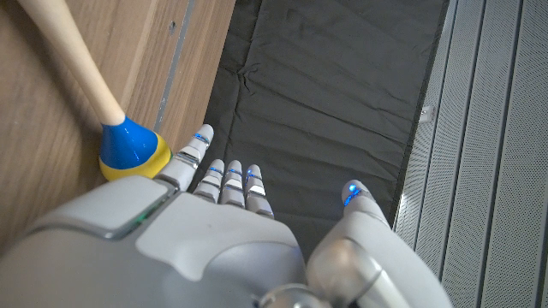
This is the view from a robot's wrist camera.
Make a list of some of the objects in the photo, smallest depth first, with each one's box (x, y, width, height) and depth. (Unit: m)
blue yellow wooden-handled mallet: [19, 0, 153, 181], 0.151 m
black fabric sheet: [196, 0, 250, 258], 0.728 m

